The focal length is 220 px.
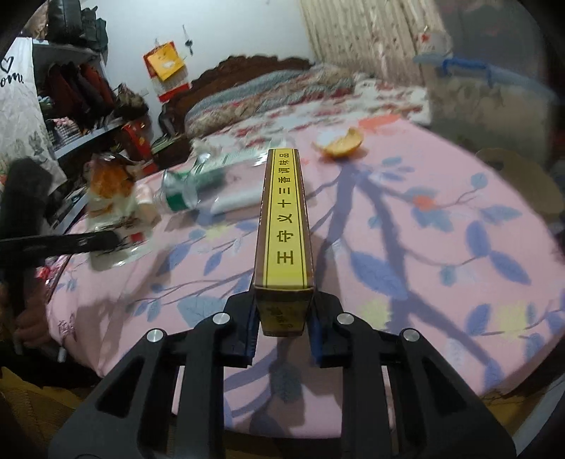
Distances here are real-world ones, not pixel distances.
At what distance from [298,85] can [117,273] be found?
178.0cm

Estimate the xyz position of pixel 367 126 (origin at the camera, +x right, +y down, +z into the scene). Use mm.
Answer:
(201, -235, 446)

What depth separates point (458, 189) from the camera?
0.19 meters

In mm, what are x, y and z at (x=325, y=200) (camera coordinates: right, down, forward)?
(47, -30, 237)

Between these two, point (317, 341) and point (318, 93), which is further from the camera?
point (318, 93)

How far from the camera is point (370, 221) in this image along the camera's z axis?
0.632 feet

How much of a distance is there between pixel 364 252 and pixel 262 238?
107 millimetres

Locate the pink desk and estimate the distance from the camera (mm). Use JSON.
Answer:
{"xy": [424, 247], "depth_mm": 153}

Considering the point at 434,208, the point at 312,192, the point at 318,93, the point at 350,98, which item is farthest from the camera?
the point at 318,93

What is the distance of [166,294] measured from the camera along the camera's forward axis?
0.18 meters

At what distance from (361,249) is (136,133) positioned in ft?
7.61

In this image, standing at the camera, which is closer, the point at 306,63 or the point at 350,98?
the point at 350,98

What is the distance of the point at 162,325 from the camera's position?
0.512 feet

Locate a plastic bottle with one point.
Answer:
(198, 184)

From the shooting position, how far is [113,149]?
1.56 meters

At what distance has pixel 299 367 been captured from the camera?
0.371 ft

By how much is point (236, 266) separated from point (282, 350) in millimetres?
91

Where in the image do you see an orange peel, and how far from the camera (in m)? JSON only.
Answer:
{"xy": [341, 143], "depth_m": 0.327}

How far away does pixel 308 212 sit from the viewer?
0.748 feet

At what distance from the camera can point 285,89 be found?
4.930 ft

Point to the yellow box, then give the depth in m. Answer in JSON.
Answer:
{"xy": [284, 226], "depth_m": 0.099}
